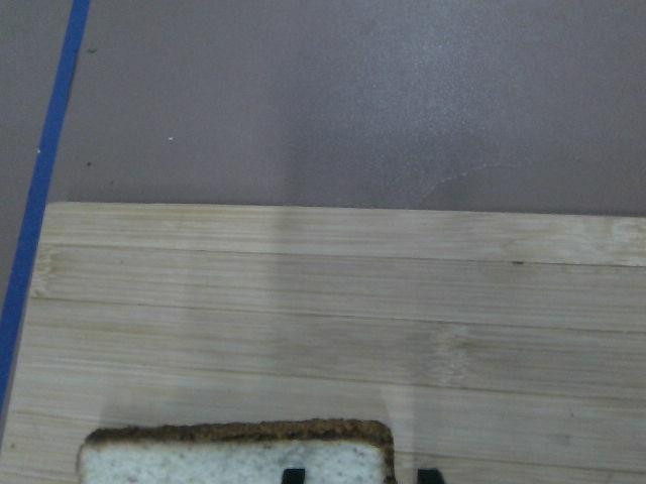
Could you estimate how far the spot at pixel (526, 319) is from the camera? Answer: I'd estimate 16.7 cm.
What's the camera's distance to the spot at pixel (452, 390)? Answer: Approximately 16.6 cm.
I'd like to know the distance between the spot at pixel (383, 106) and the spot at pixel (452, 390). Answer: Just about 12.4 cm.
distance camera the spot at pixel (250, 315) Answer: 18.1 cm from the camera.
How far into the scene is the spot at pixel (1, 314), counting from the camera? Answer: Looks like 21.0 cm.
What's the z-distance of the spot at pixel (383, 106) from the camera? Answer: Close to 21.0 cm.
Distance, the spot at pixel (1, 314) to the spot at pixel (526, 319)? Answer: Roughly 22.2 cm.
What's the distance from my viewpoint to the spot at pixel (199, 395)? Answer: It's 17.6 cm away.
